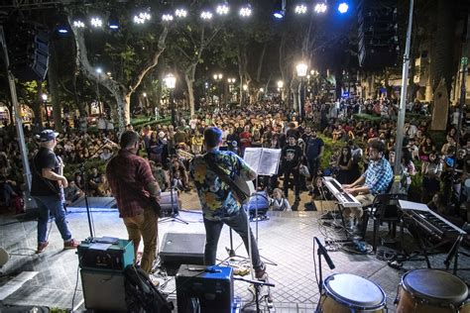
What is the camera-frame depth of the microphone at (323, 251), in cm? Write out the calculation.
Edges: (313, 237), (333, 269)
Physical size across the view ≈ 33.3 cm
Size in the image = √((333 − 313)² + (269 − 237)²) = 38 px
Focal length ≈ 350 px
Depth = focal length × physical size ÷ size in the image = 350 × 33.3 ÷ 38 = 306.7 cm
